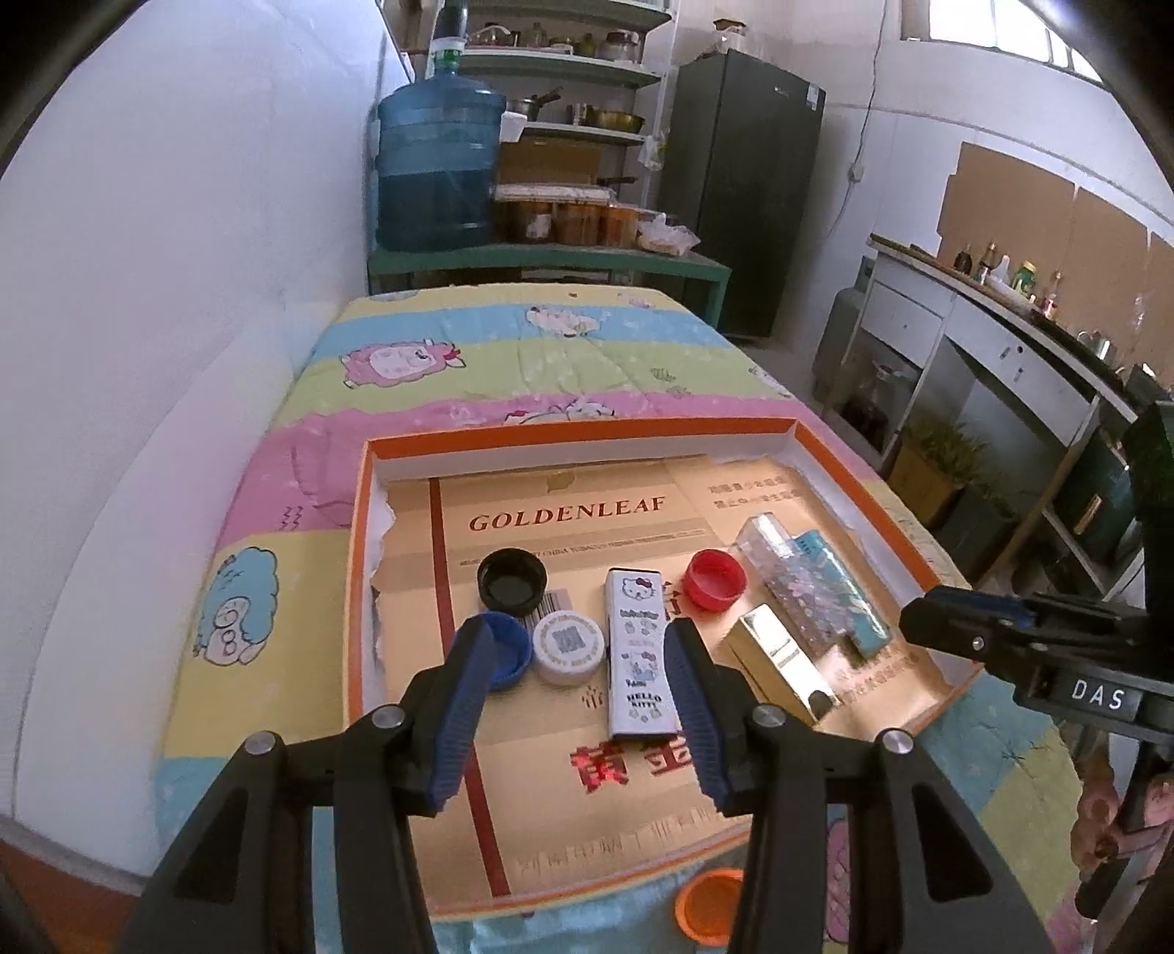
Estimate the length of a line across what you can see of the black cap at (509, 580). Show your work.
Physical span: about 3.2 cm
Endpoints: (476, 570), (544, 591)
Span in pixels = sqrt((544 - 476)^2 + (591 - 570)^2) = 71 px
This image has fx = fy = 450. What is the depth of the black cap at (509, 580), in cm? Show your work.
Distance = focal length * physical span / span in pixels = 450 * 3.2 / 71 = 20.3 cm
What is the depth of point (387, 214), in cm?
71.6
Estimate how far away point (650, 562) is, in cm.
22.6
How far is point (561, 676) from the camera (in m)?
0.168
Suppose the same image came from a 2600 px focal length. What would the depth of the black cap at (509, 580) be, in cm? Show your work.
Distance = focal length * physical span / span in pixels = 2600 * 3.2 / 71 = 117.2 cm
